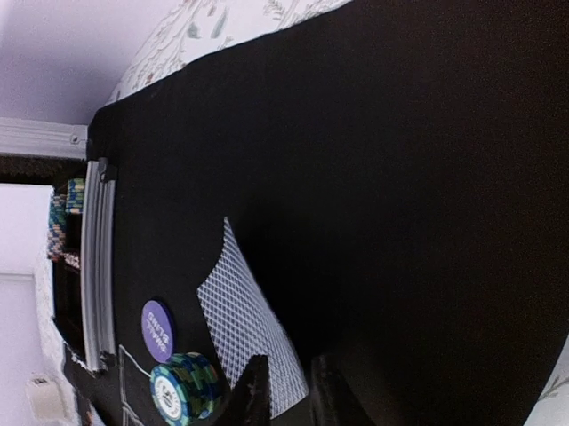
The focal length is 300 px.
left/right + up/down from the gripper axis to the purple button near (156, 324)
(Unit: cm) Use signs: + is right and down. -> (-9.3, 6.8)
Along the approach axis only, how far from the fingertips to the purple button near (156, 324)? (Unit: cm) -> 7.8
